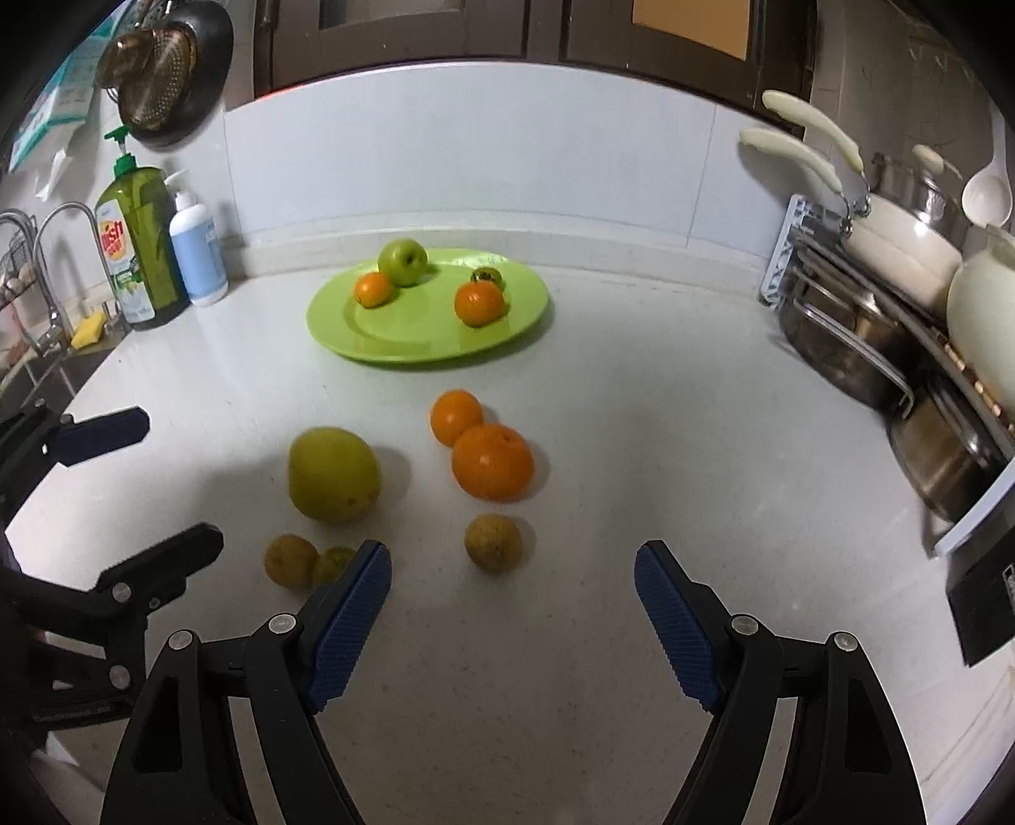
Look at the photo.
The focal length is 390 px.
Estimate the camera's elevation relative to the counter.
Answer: Approximately 178 mm.
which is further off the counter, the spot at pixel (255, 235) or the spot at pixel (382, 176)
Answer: The spot at pixel (382, 176).
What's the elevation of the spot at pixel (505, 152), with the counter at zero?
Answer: Approximately 138 mm.
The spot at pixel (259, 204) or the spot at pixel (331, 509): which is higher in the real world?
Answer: The spot at pixel (259, 204).
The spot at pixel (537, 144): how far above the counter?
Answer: Approximately 150 mm.
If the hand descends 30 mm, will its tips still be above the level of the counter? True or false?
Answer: True.
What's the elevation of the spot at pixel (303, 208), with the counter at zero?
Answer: Approximately 84 mm.
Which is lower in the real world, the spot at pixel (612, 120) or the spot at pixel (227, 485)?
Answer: The spot at pixel (227, 485).
